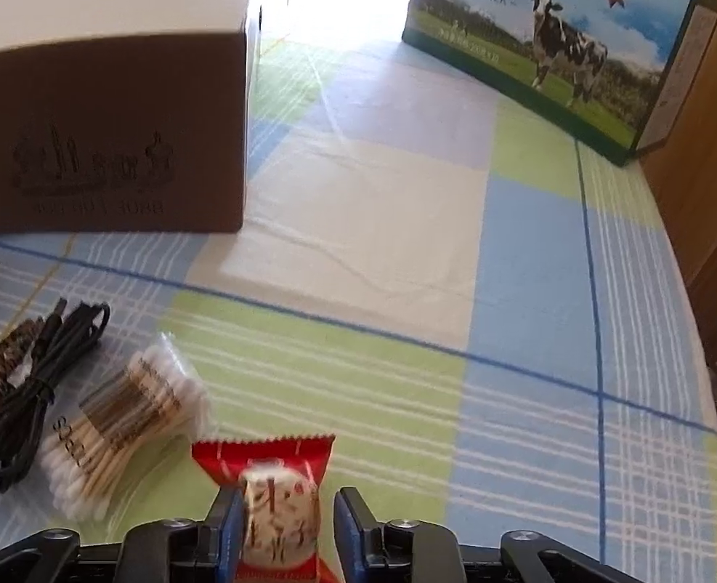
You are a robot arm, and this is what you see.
Input: depth check: the checked table seen at (434,303) vs the spot at pixel (303,459), which is farther
Output: the checked table seen at (434,303)
Input: What distance is the spot at pixel (290,150) from the camera at? Measure in centimetres.
Output: about 36.7 centimetres
Input: Is the spot at pixel (293,464) at a shallower depth than the spot at pixel (492,437)?
Output: yes
Input: How far away does the spot at pixel (126,129) sit from the point where this was shot? Measure in centimetres.
Output: about 23.9 centimetres
Input: Estimate the distance from the camera to the spot at pixel (180,336). Measure in centimetres.
Output: about 24.6 centimetres
Input: Range to the spot at pixel (201,350)? Measure in centimetres.
Output: about 24.2 centimetres
